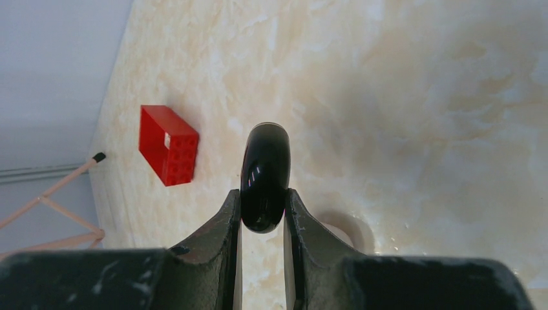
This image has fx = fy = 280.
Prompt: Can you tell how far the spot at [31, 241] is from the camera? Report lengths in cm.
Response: roughly 78.5 centimeters

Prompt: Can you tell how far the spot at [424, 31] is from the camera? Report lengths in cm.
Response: roughly 13.6 centimeters

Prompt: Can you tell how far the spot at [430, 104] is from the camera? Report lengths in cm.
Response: roughly 13.7 centimeters

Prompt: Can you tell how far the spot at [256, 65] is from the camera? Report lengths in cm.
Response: roughly 23.1 centimeters

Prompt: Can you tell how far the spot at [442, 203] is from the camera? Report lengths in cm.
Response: roughly 13.7 centimeters

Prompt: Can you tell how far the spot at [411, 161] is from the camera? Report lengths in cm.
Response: roughly 14.7 centimeters

